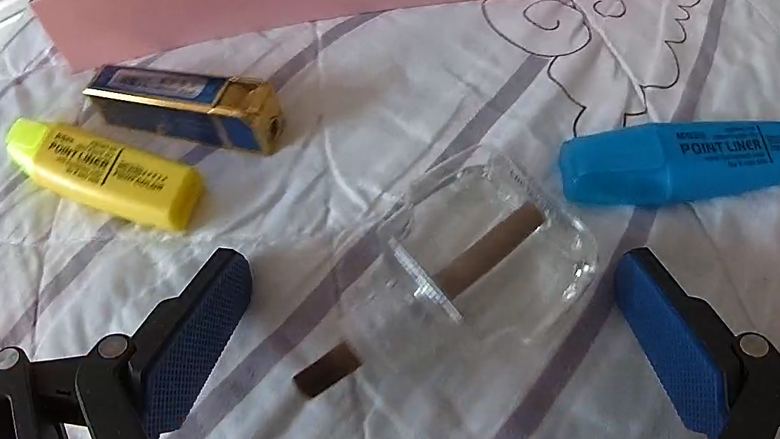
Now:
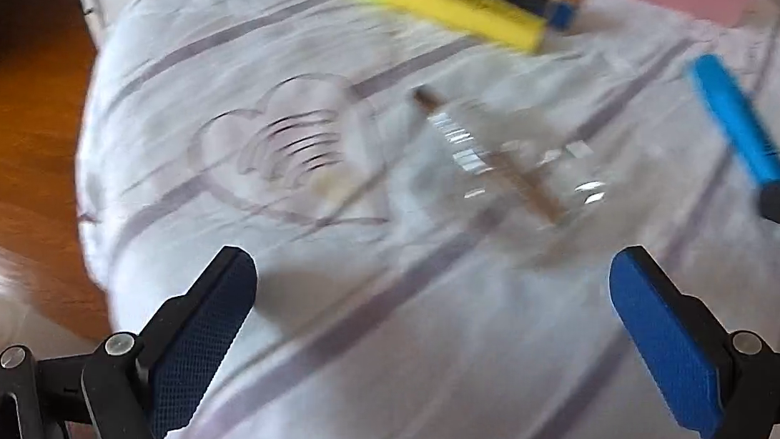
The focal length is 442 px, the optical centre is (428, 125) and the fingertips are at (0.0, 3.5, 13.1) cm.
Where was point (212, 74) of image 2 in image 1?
out of view
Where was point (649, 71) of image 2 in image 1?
[411, 193]
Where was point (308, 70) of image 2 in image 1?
out of view
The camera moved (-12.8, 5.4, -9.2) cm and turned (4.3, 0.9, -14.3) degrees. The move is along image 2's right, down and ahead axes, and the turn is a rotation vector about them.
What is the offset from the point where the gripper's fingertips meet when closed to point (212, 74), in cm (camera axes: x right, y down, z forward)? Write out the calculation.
Match in image 1: out of view, so can't triangulate
Depth ≈ 15.7 cm
Right of the camera ≈ -8.4 cm
Down from the camera ≈ -2.0 cm
Offset = (right, down, depth) − fingertips = (-8.4, -2.0, 15.7) − (0.0, 3.5, 13.1) = (-8.4, -5.5, 2.6) cm
Between the fingers? no
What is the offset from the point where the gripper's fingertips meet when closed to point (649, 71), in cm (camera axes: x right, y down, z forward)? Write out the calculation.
Match in image 1: (411, 193)
Lens distortion: too large to triangulate
Depth ≈ 21.2 cm
Right of the camera ≈ 11.7 cm
Down from the camera ≈ -2.8 cm
Offset = (right, down, depth) − fingertips = (11.7, -2.8, 21.2) − (0.0, 3.5, 13.1) = (11.7, -6.3, 8.1) cm
Between the fingers? no
